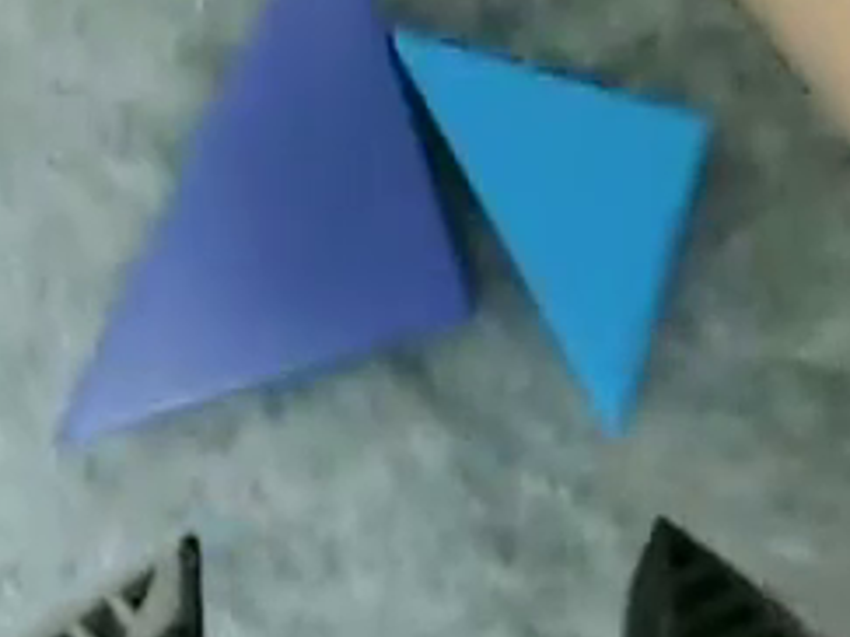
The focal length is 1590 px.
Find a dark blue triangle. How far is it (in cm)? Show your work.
Location: (295, 257)
Edge pixels: (188, 157), (466, 289)
Span in pixels = √((466 − 188)² + (289 − 157)²) = 308 px
Physical span ≈ 3.1 cm
Distance from the camera = focal length × physical span / span in pixels = 1590 × 3.1 / 308 = 16.0 cm
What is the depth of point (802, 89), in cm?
16.1
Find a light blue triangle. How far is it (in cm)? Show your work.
Location: (585, 169)
Edge pixels: (498, 237), (706, 121)
Span in pixels = √((706 − 498)² + (237 − 121)²) = 238 px
Physical span ≈ 2.3 cm
Distance from the camera = focal length × physical span / span in pixels = 1590 × 2.3 / 238 = 15.4 cm
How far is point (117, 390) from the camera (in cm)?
16.7
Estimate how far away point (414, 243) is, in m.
0.16
